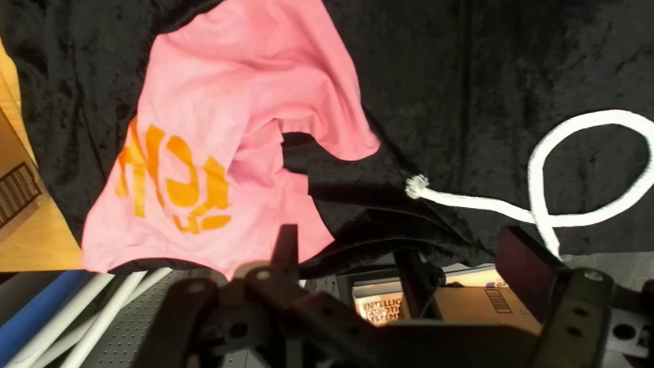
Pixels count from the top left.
Quick one: depth of the surface at (533, 289), in m?
0.134
Find which of the pink cloth seen at (245, 81) and the surface at (529, 352) lies farther from the camera.
pink cloth seen at (245, 81)
Which is nearer to the camera, would you say: the surface at (112, 162) or the surface at (205, 157)?
surface at (205, 157)
Roughly how far is the pink cloth seen at (245, 81) from the surface at (205, 157) in the actual scene, in m?
0.070
From this vantage point, how far off is the surface at (372, 152), in m?
0.379
Tell me which of the surface at (36, 353) and the surface at (559, 94) is more distant from the lens.
surface at (36, 353)
Estimate the true distance between the surface at (533, 289) and the surface at (559, 94). Report lengths in m.
0.307
